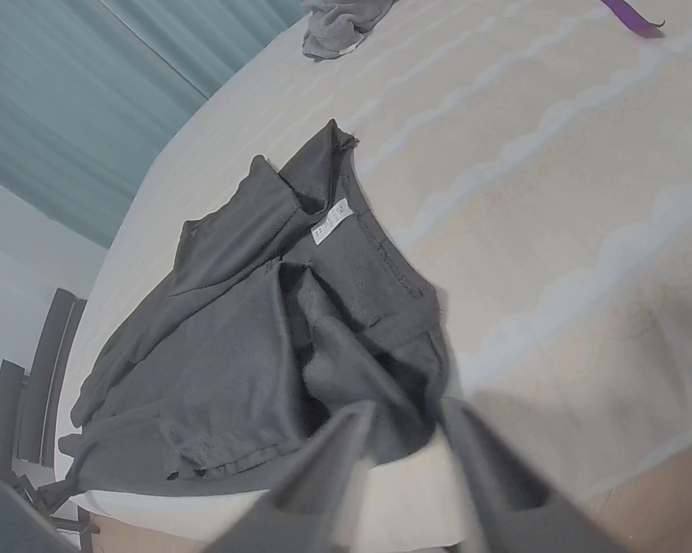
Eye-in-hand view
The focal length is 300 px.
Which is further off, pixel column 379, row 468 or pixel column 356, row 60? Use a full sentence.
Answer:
Of pixel column 379, row 468 and pixel column 356, row 60, the one with the larger depth is pixel column 356, row 60.
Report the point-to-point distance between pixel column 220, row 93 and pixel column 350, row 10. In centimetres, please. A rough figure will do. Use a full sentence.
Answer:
Between pixel column 220, row 93 and pixel column 350, row 10, the distance is 89 centimeters.
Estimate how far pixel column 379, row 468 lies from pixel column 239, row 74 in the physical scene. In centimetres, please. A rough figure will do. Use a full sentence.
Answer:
In the real scene, pixel column 239, row 74 and pixel column 379, row 468 are separated by 131 centimeters, point to point.
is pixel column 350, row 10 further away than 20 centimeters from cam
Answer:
yes
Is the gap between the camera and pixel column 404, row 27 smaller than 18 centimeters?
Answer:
no
